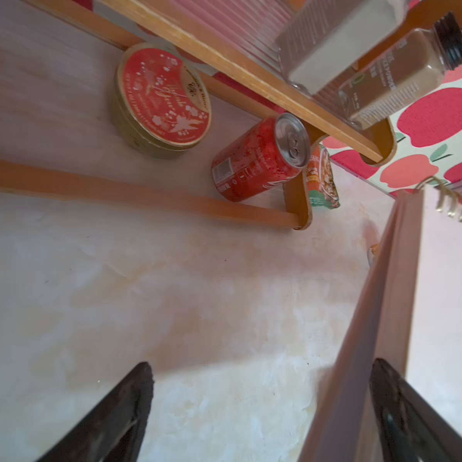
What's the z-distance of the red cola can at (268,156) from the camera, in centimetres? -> Looks like 25.0cm.
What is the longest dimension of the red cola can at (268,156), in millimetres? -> close to 118mm
